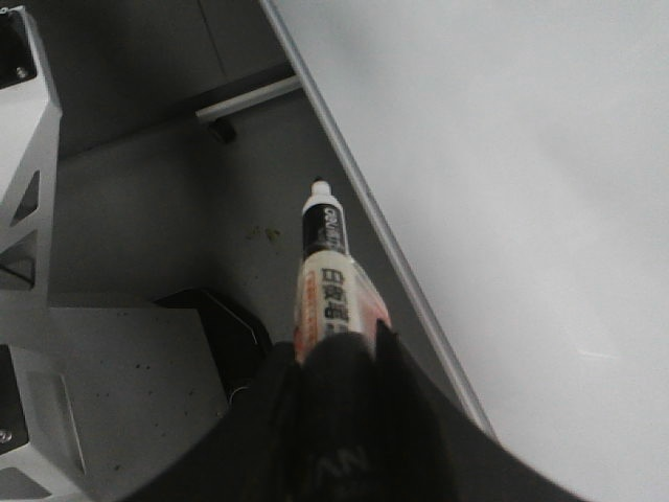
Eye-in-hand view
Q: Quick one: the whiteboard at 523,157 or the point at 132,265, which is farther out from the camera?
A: point at 132,265
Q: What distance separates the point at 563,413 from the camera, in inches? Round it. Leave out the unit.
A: 14
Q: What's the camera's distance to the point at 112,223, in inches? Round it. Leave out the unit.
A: 50
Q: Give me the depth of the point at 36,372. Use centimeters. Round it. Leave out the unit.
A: 43
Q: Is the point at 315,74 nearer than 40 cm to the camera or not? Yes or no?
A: No.
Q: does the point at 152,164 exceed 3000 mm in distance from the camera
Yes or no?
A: No.
